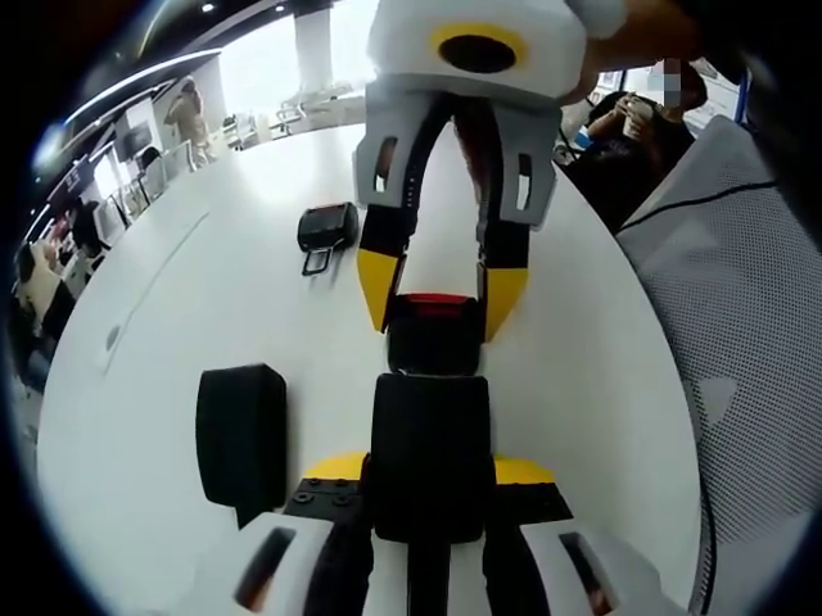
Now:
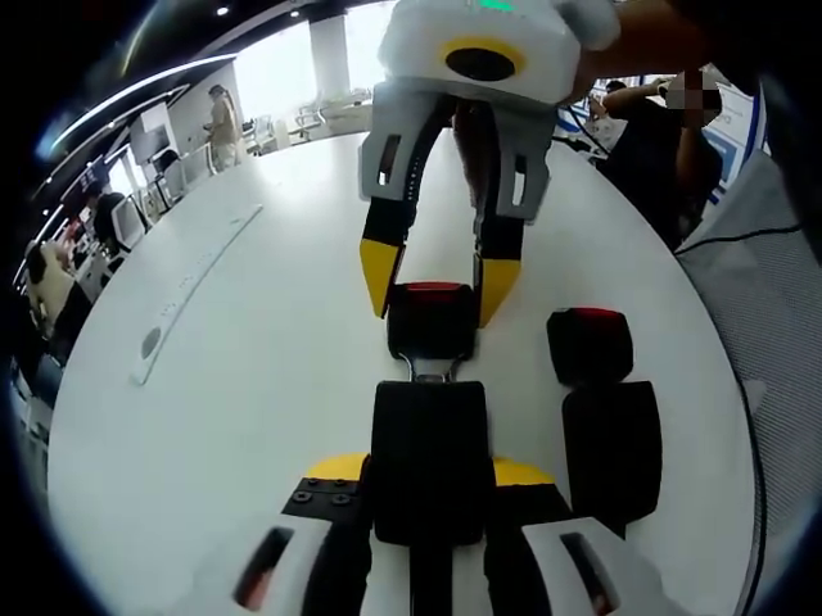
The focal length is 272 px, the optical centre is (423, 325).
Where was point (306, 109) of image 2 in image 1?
[287, 103]
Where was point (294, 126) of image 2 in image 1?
[275, 120]
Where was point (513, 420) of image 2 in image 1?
[338, 401]
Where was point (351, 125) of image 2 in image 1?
[331, 118]
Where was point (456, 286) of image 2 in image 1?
moved
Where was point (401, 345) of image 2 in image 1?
moved
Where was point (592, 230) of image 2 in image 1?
hidden
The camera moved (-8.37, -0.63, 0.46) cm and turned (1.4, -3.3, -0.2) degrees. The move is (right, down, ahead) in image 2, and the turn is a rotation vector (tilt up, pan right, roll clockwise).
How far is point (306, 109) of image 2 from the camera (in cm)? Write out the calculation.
Same point in image 1: (287, 103)
Lens distortion: too large to triangulate
Estimated depth ~ 240.6 cm
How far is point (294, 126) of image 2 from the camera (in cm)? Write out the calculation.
Same point in image 1: (275, 120)
Lens distortion: too large to triangulate
Estimated depth ~ 251.8 cm
